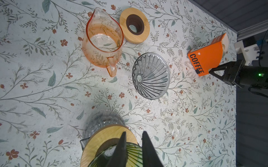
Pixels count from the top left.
How much should the end effector move right or left, up or down, and forward or back to get to the wooden collar @ (98,138)? Measure in centimeters. Number only. Count left and up and forward as positive.
=> [5.9, -6.3, 4.3]
how far forward along the gripper's axis is the grey dripper @ (150,75) relative to the finger tips
Measure in centimeters. Number only.
=> 21.5
How far is the grey dripper @ (150,75) displaced sideways from the gripper fingers? Measure in centimeters. Number only. Count left as positive.
=> -5.6
